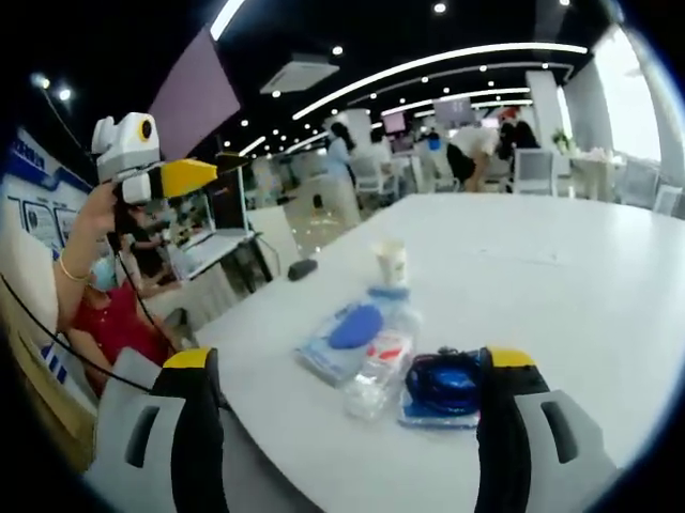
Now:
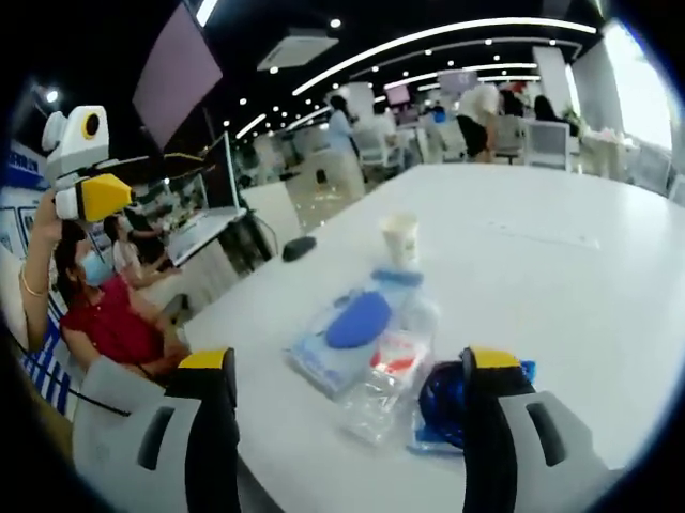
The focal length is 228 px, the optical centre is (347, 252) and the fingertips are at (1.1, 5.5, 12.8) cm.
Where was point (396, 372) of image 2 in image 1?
[386, 359]
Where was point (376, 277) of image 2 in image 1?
[370, 293]
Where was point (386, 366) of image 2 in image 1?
[379, 355]
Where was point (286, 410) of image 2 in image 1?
[295, 398]
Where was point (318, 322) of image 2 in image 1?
[322, 329]
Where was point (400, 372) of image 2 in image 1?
[390, 359]
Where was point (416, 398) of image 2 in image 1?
[403, 379]
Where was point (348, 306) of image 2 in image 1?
[346, 316]
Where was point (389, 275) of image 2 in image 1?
[381, 292]
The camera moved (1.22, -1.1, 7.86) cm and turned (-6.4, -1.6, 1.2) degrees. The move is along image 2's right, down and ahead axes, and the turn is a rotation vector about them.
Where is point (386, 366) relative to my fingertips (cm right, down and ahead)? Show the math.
Same point in image 1: (379, 355)
Lens distortion: small
Without the rotation = (379, 355) rotated by (6.4, 1.6, -1.2) degrees = (386, 325)
Disparity in y = 325 − 366 = -41 px
Pixels from centre = 325 − 252 = 73 px
Depth = (focal length × move down − pixels from centre × move ahead) / disparity = (228 × (-1.1) − 73 × 7.86) / (-41) = (-250.8 − 573.78) / (-41) = -824.58 / (-41) = 20.1 cm
Right of the camera ≈ 3.9 cm
Down from the camera ≈ 11.2 cm
Offset = (right, down, depth) − fingertips = (3.9, 11.2, 20.1) − (1.1, 5.5, 12.8) = (2.8, 5.7, 7.3) cm
Between the fingers? no
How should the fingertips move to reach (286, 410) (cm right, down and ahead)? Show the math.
Same point in image 1: (295, 398)
Lens distortion: too large to triangulate
Depth ≈ 22.2 cm
Right of the camera ≈ -7.5 cm
Down from the camera ≈ 19.5 cm
Offset = (right, down, depth) − fingertips = (-7.5, 19.5, 22.2) − (1.1, 5.5, 12.8) = (-8.6, 14.0, 9.4) cm
Between the fingers? no
